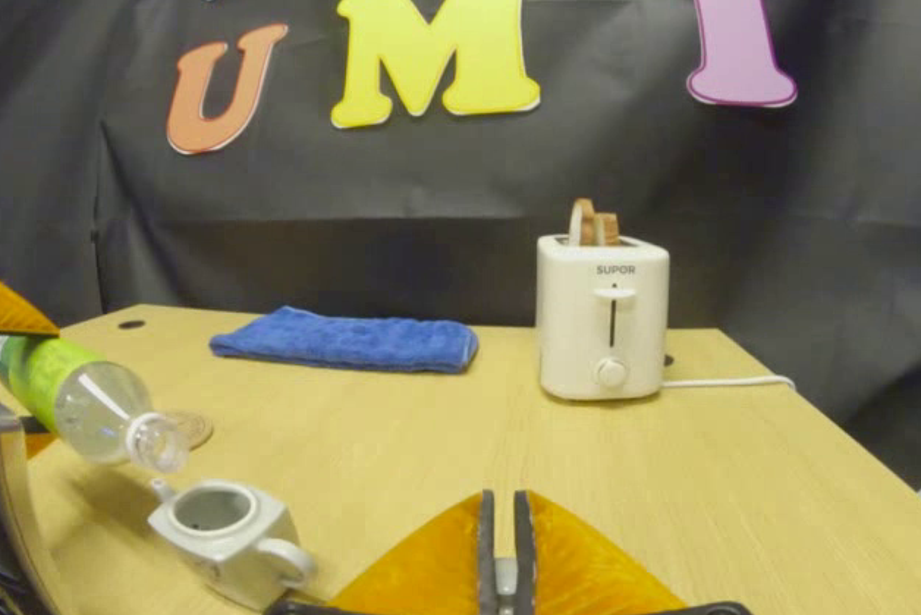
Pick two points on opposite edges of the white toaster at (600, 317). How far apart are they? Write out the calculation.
Real size ≈ 12.7 cm
Endpoints: (535, 316), (666, 319)
Size in the image = √((666 - 535)² + (319 - 316)²) = 131 px
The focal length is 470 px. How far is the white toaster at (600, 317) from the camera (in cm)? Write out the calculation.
Distance = focal length · real size / size in the image = 470 · 12.7 / 131 = 45.6 cm
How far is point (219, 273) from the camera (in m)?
0.781
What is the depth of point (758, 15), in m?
0.464
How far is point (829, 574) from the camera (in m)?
0.163
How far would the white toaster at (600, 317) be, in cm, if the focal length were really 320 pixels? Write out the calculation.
Distance = focal length · real size / size in the image = 320 · 12.7 / 131 = 31.0 cm
